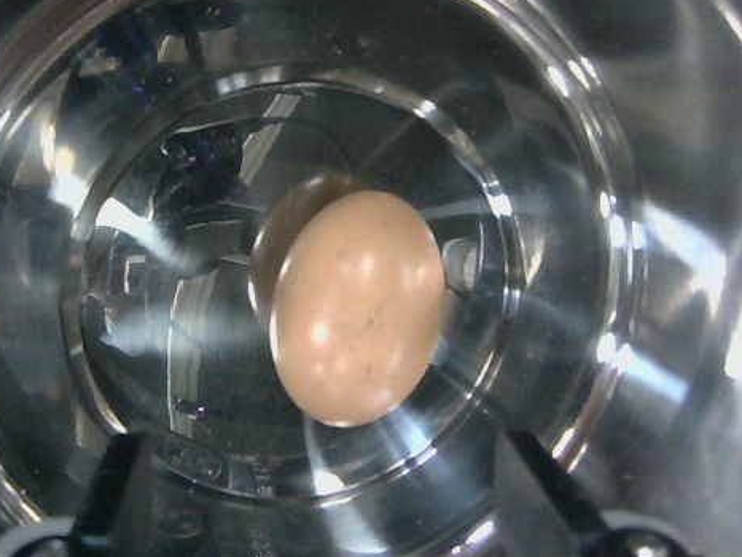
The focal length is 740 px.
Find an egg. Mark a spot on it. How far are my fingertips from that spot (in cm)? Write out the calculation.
Where the fingertips would meet: at (320, 462), depth: about 16.0 cm
Egg: at (360, 295), depth: about 18.5 cm
Ahead = object depth - fingertip depth = 18.5 - 16.0 = 2.5 cm
Right of the fingertips: about 1.2 cm
Down from the fingertips: about -3.3 cm
Distance = sqrt(ahead^2 + right^2 + down^2) = sqrt(2.5^2 + 1.2^2 + (-3.3)^2) = 4.3 cm
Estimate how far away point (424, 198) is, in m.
0.22
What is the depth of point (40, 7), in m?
0.15
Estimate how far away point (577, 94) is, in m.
0.20
